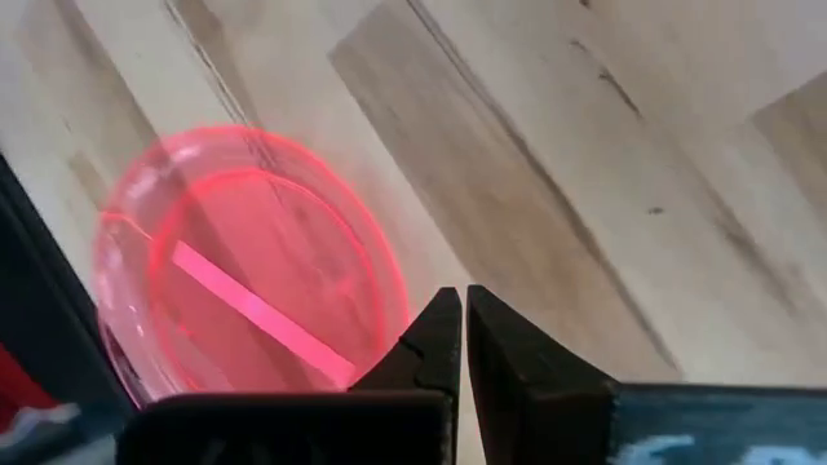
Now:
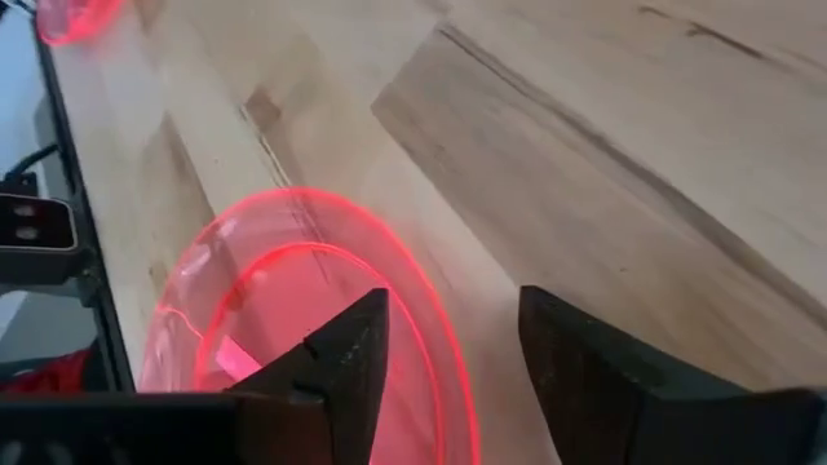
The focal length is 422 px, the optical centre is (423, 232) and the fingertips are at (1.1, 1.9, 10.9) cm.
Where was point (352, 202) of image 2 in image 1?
[309, 151]
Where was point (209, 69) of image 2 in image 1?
out of view
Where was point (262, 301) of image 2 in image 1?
[216, 214]
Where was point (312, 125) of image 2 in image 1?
[260, 52]
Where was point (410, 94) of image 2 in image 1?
[367, 53]
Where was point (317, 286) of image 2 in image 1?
[273, 211]
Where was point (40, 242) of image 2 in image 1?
out of view
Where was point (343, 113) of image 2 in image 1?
[296, 50]
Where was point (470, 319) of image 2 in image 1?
[408, 255]
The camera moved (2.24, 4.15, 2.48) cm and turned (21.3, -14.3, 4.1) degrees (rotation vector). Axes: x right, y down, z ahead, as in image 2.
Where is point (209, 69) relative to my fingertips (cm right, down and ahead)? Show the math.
In image 1: out of view, so can't triangulate
Estimated depth ≈ 21.5 cm
Right of the camera = (x − centre x) × depth ÷ focal length = (209 − 423) × 21.5 ÷ 422 = -10.9 cm
Down from the camera = (y − centre y) × depth ÷ focal length = (69 − 232) × 21.5 ÷ 422 = -8.3 cm
Offset = (right, down, depth) − fingertips = (-10.9, -8.3, 21.5) − (1.1, 1.9, 10.9) = (-12.0, -10.2, 10.6) cm
Is that point where the fingertips would close? no
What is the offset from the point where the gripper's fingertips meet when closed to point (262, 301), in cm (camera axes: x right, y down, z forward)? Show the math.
In image 1: (216, 214)
Lens distortion: small
Without the rotation = (216, 214) rotated by (-21.3, 14.3, -4.1) degrees = (332, 383)
Parallax in y = 383 − 301 = 82 px
Pixels from centre = 383 − 232 = 151 px
Depth = (focal length × move down − pixels from centre × move ahead) ÷ parallax = (422 × 4.15 − 151 × 2.48) ÷ 82 = (1751.3 − 374.48) ÷ 82 = 1376.82 ÷ 82 = 16.8 cm
Right of the camera = (x − centre x) × depth ÷ focal length = (262 − 423) × 16.8 ÷ 422 = -6.4 cm
Down from the camera = (y − centre y) × depth ÷ focal length = (301 − 232) × 16.8 ÷ 422 = 2.7 cm
Offset = (right, down, depth) − fingertips = (-6.4, 2.7, 16.8) − (1.1, 1.9, 10.9) = (-7.5, 0.8, 5.9) cm
Is that point where the fingertips would close? no
